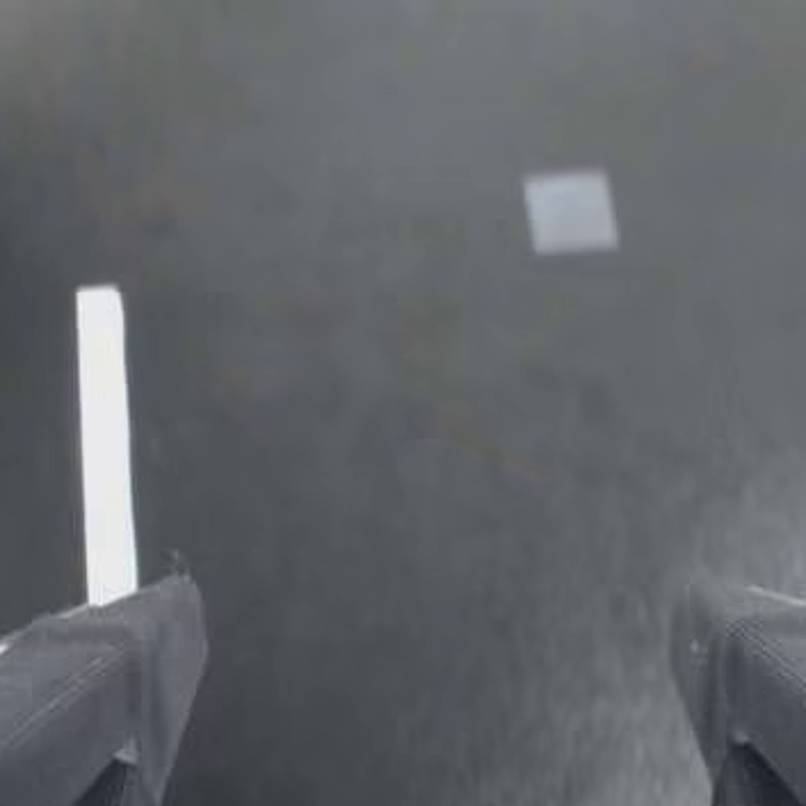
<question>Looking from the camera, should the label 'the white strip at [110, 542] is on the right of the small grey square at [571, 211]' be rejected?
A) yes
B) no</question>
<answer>A</answer>
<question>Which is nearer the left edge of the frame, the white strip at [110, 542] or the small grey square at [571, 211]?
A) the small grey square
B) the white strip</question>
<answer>B</answer>
